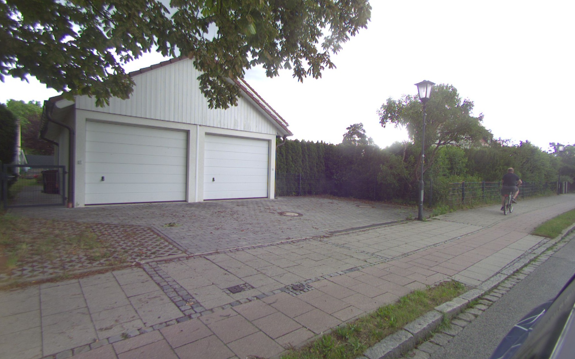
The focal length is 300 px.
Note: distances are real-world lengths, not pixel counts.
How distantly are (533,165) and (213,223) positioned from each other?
23628mm

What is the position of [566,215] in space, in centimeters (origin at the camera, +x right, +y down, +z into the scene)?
(975, 121, 1065)

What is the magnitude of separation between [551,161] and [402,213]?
20159mm

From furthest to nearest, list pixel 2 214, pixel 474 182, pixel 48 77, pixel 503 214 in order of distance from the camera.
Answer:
pixel 474 182
pixel 503 214
pixel 2 214
pixel 48 77

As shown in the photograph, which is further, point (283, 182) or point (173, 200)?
point (283, 182)

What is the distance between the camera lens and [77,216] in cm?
672

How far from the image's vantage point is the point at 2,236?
4725 millimetres

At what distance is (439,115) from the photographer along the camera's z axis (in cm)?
1070

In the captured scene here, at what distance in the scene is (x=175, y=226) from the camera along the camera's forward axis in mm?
6373

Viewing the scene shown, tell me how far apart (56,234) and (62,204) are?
319cm

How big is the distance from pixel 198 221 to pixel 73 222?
247cm

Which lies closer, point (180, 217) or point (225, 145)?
point (180, 217)

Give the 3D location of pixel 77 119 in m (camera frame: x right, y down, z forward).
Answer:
(-5.46, -1.50, 7.71)

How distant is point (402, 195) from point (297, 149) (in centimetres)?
533

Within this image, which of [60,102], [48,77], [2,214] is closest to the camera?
[48,77]

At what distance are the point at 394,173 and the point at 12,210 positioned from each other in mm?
13170

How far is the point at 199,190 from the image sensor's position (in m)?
9.97

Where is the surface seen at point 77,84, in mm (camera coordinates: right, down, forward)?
(-3431, -1493, 4829)

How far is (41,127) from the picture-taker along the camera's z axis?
11544 mm

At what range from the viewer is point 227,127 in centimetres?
1055

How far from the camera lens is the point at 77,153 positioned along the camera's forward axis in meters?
7.74

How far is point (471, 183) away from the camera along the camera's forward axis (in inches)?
573

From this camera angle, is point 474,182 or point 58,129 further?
point 474,182
